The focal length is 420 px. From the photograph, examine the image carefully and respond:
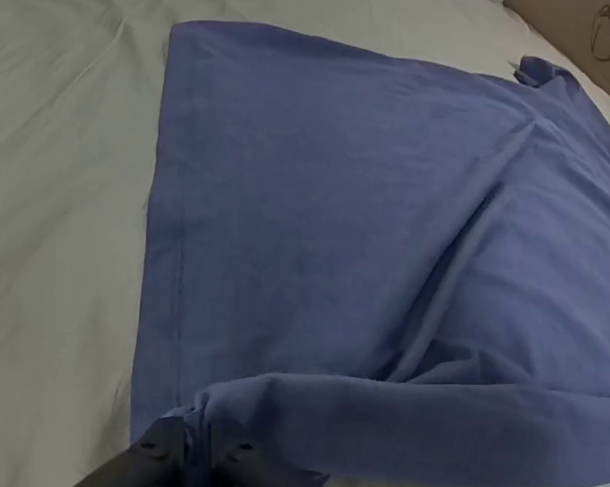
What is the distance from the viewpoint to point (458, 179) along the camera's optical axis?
11.86 inches

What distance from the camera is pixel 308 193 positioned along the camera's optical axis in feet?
0.826

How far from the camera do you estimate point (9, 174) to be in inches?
8.10

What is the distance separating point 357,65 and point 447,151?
0.452 ft

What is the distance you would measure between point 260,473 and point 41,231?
178 mm

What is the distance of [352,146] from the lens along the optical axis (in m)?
0.297

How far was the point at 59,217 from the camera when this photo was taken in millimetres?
196

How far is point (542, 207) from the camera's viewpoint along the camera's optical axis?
0.324 m

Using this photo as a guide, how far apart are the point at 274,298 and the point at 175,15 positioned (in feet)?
1.194

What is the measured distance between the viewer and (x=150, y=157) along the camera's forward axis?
0.244 meters

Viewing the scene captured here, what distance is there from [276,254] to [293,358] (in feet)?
0.193

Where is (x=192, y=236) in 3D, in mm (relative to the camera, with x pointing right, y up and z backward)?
(-58, 3, -209)

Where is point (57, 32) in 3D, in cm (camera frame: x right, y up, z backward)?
(-23.7, 21.9, -33.3)

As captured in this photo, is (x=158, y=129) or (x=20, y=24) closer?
(x=158, y=129)

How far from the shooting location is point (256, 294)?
0.639ft

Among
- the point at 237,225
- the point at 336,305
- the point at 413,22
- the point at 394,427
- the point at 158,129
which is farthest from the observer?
the point at 413,22

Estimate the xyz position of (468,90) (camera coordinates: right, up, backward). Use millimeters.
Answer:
(186, 163, -425)

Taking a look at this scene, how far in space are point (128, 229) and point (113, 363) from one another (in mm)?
77

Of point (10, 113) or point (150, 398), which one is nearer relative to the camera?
point (150, 398)

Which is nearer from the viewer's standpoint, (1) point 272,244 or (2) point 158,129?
(1) point 272,244

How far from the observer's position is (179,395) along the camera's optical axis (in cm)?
15.4

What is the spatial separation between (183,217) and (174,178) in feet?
0.106

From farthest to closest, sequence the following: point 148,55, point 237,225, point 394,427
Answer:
point 148,55, point 237,225, point 394,427
